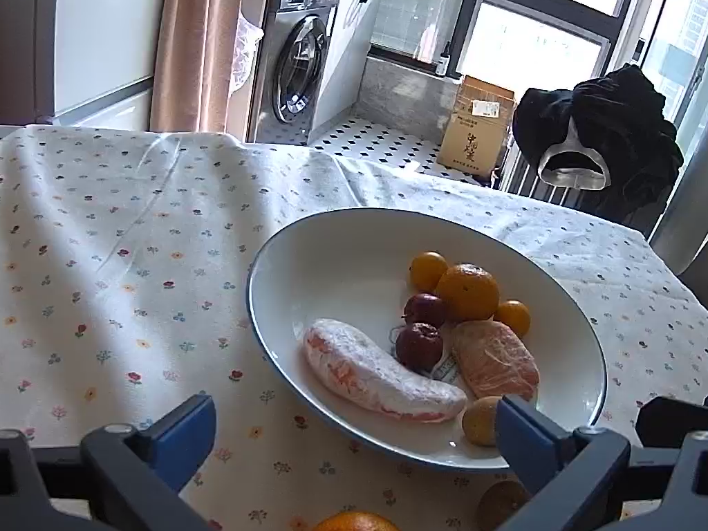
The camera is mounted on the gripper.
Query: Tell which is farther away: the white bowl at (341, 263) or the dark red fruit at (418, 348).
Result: Farther: the white bowl
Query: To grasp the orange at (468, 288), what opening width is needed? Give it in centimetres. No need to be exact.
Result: I'd put it at 4 cm.
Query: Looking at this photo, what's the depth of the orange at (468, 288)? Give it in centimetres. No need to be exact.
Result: Depth: 31 cm.
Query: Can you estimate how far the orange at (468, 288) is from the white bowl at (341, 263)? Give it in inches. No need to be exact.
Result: I get 3 in.
